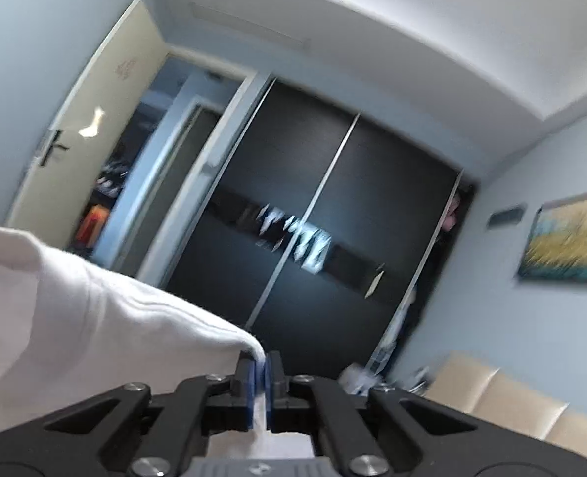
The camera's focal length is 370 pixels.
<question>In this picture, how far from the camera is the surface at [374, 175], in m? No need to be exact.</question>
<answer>2.54</answer>
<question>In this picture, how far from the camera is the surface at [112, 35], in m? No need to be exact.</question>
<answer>1.87</answer>
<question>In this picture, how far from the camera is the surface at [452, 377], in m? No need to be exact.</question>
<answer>1.48</answer>
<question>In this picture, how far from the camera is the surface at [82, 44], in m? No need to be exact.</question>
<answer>1.74</answer>
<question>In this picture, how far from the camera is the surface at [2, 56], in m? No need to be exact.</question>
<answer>1.23</answer>
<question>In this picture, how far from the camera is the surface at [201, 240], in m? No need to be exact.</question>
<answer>2.55</answer>
